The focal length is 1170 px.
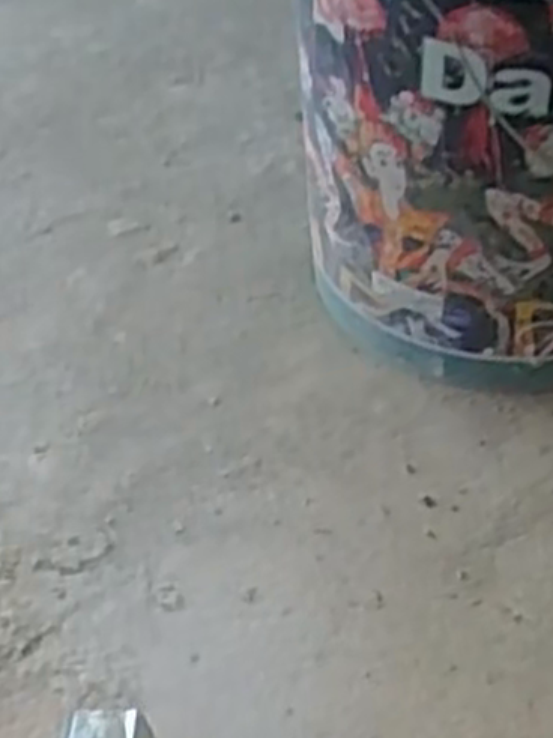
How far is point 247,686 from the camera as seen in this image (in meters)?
0.585

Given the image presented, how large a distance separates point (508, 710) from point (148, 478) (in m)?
0.249

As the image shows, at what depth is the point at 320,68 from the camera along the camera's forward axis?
658 mm

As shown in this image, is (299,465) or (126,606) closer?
(126,606)

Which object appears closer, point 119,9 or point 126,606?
point 126,606

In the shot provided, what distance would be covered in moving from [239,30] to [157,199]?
0.265m

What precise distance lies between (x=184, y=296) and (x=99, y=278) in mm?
64

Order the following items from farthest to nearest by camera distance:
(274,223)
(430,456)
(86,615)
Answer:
(274,223) → (430,456) → (86,615)

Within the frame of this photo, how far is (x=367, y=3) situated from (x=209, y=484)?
28.6 centimetres

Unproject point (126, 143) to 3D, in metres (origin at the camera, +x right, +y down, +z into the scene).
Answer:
(-0.123, -0.186, 0.972)

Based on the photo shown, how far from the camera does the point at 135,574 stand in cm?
64.2

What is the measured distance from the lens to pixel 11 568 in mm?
644

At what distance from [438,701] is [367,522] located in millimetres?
120

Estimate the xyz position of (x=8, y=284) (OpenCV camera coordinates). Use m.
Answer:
(-0.188, -0.059, 0.835)

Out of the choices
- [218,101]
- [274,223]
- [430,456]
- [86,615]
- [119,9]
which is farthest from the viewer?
[119,9]

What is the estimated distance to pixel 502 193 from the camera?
24.75 inches

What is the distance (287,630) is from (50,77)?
0.622 metres

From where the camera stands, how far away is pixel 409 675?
589mm

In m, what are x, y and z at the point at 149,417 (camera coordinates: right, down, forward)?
(-0.079, 0.030, 0.739)

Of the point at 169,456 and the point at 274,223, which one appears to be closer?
the point at 169,456

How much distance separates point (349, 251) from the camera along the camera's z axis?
0.728 m

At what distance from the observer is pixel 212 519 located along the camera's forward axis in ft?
2.215

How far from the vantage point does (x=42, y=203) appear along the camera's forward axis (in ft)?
2.967
